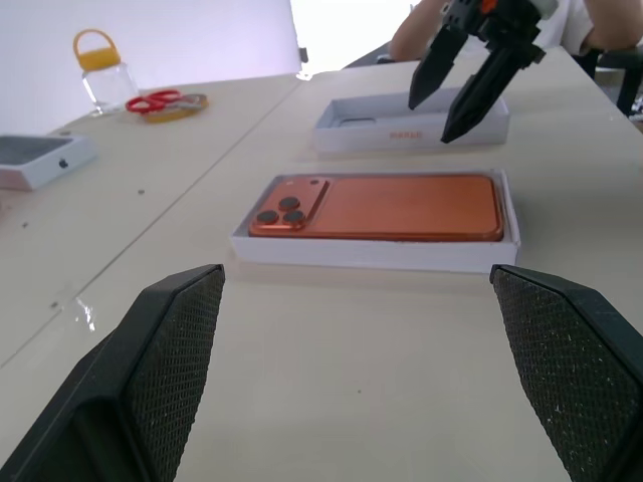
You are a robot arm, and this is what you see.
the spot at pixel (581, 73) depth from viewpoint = 47 cm
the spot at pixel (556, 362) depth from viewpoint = 8 cm
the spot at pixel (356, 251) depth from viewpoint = 25 cm
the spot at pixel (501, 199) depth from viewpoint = 26 cm
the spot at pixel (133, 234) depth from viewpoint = 33 cm
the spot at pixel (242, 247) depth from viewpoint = 27 cm
